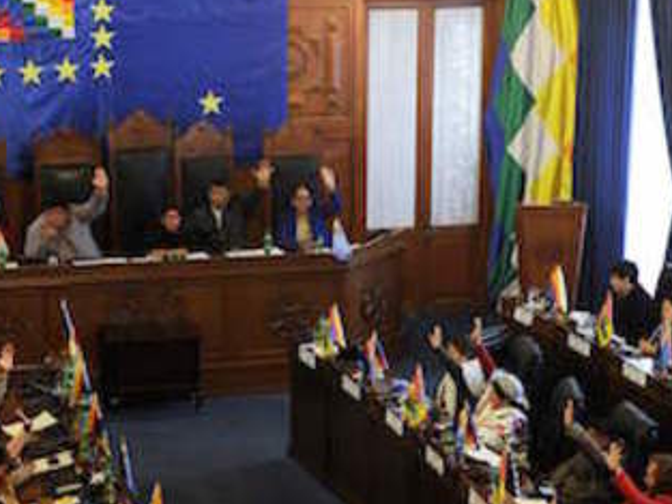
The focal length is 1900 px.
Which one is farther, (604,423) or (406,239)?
(406,239)

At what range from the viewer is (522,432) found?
37.2 feet

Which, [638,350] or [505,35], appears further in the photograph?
[505,35]

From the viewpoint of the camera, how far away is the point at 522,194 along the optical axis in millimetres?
16420

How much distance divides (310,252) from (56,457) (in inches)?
168

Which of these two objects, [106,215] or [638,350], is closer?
[638,350]

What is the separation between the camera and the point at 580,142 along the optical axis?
52.8 feet

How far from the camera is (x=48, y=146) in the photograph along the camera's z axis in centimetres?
1562

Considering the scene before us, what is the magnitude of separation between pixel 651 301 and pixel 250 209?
12.2ft

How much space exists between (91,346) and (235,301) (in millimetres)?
1166

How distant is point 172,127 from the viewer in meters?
15.9

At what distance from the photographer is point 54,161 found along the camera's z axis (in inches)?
613

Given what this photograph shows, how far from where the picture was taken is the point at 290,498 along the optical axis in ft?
42.0

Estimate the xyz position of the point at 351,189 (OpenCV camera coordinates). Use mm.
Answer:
(131, -542, 16641)

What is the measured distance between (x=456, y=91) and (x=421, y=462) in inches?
249

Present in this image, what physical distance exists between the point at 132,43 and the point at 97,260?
2050mm

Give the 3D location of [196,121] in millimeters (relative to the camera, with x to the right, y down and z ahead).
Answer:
(-1170, -1096, 16034)

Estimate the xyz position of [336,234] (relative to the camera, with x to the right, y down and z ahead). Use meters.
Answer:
(0.00, -0.13, 14.76)

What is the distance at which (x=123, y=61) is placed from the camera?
15.7 m

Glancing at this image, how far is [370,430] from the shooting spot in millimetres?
12090

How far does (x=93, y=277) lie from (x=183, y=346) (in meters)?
0.86
